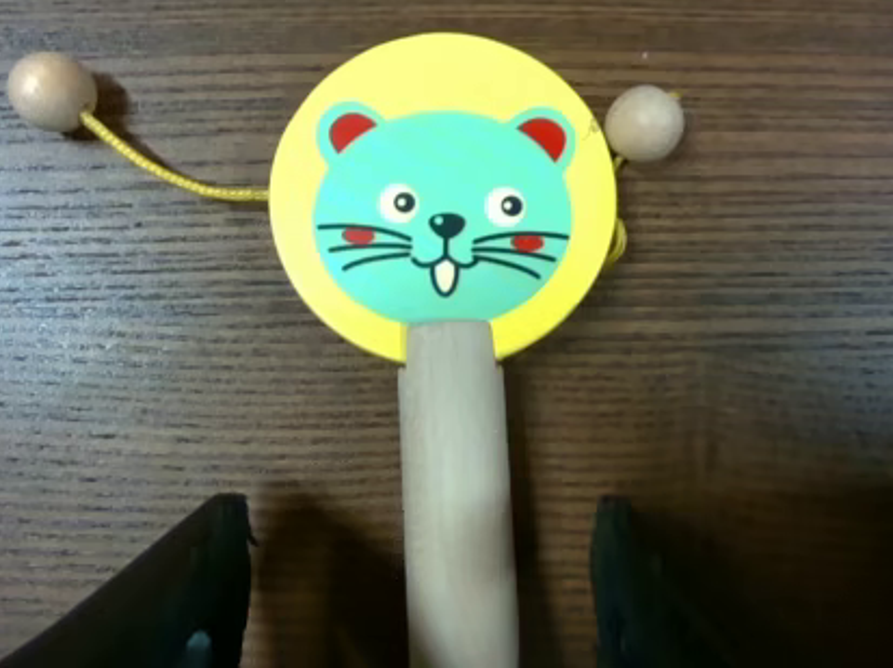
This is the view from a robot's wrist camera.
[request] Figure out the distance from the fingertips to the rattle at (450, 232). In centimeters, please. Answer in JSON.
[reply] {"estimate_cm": 4.1}
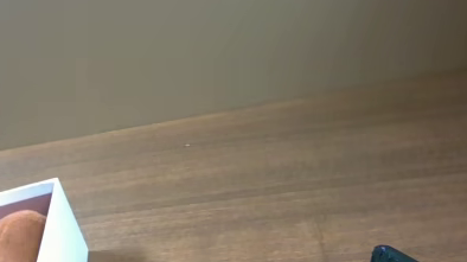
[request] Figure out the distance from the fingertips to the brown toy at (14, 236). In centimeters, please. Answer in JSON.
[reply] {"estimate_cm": 25.4}
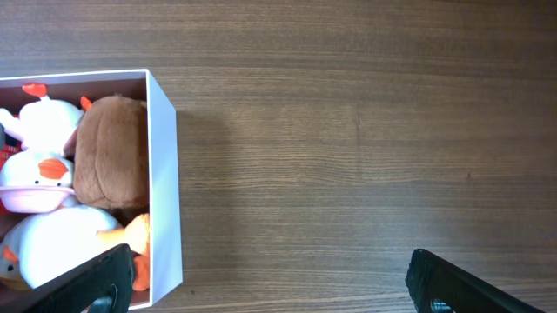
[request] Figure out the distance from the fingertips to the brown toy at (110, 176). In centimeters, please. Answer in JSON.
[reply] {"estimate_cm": 19.4}
